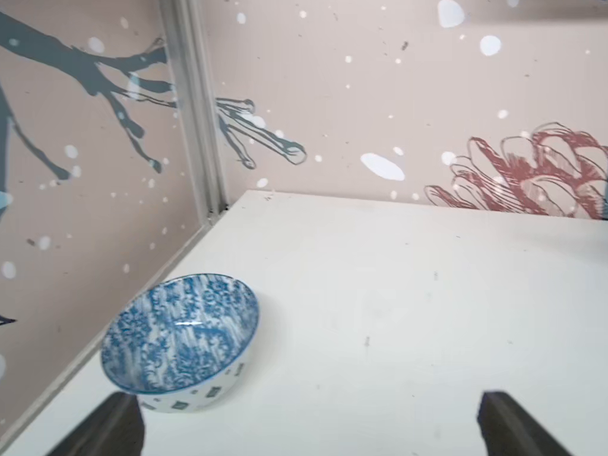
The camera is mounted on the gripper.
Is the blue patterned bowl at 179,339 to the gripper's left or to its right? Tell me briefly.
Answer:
From what I can see, left.
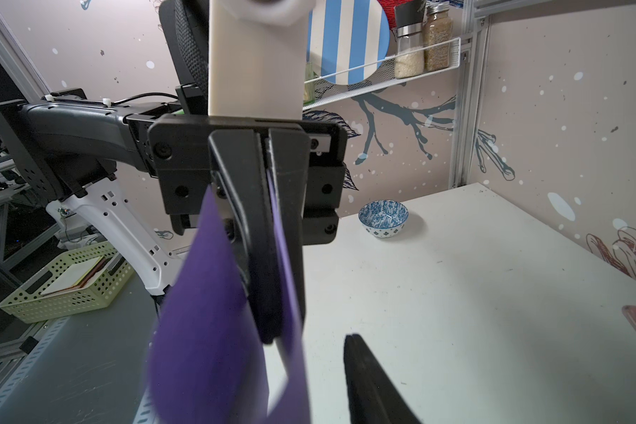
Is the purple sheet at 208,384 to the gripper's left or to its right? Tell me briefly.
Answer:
From what I can see, left.
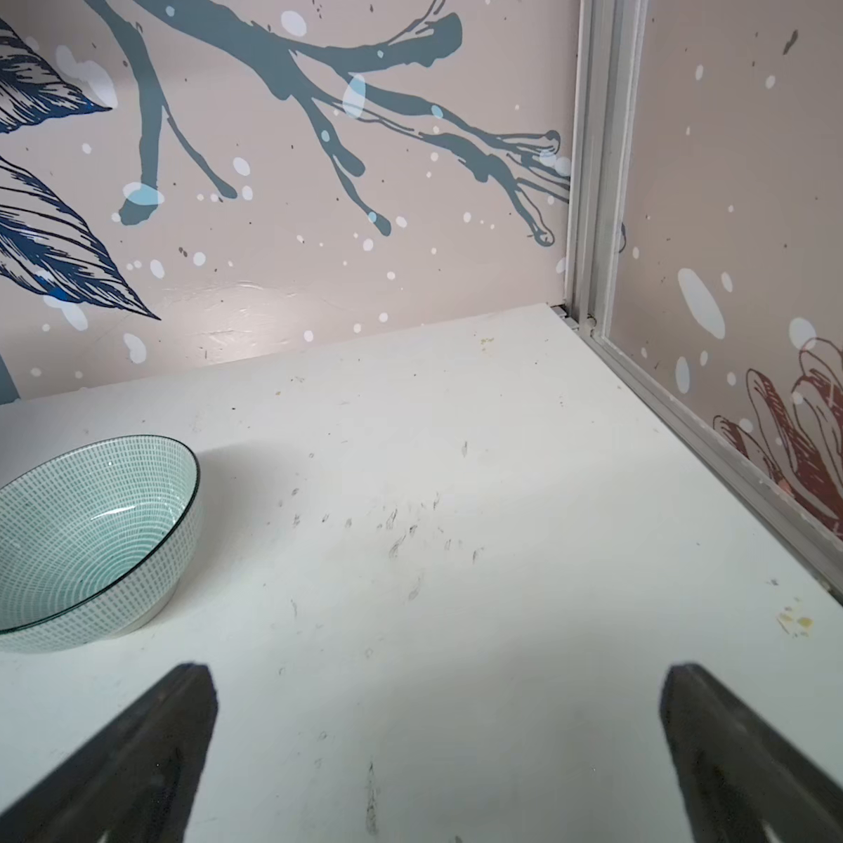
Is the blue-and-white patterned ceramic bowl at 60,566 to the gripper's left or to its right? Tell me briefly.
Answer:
From what I can see, left.
